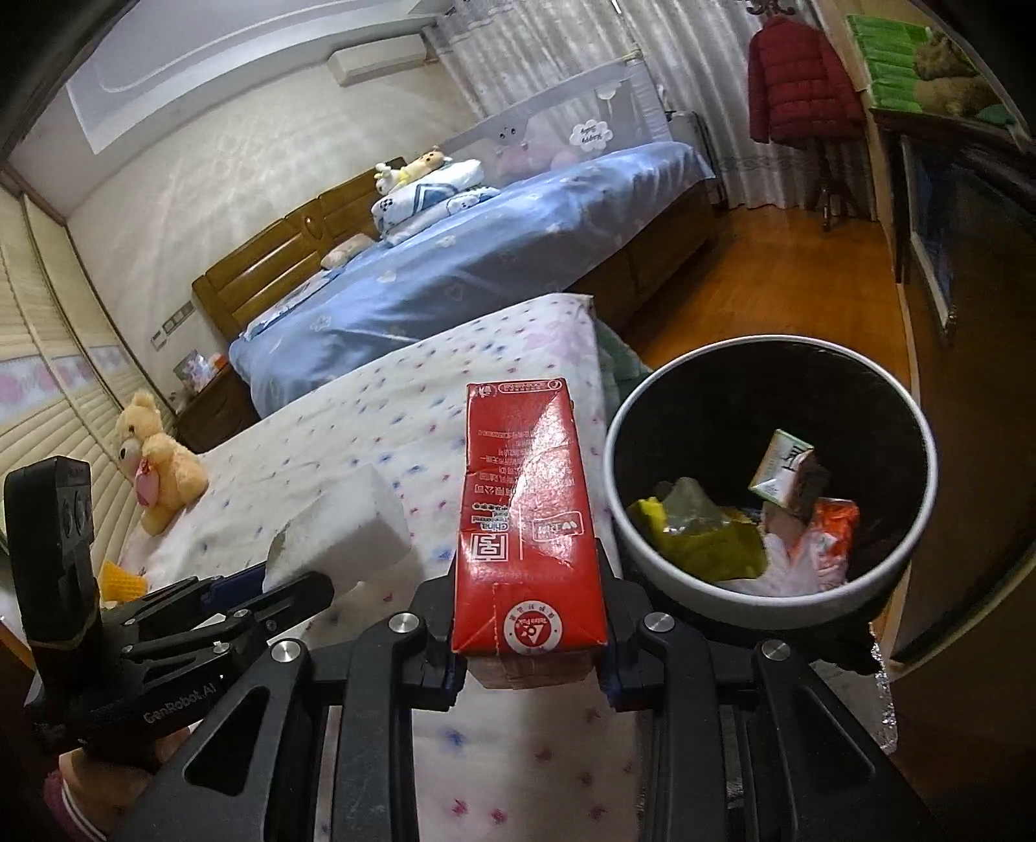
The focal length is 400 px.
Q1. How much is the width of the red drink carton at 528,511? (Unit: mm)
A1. 31

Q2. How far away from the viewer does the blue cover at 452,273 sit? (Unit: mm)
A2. 652

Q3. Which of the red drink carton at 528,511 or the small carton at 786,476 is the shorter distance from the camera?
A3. red drink carton

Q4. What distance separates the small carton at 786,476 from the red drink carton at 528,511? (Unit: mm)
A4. 204

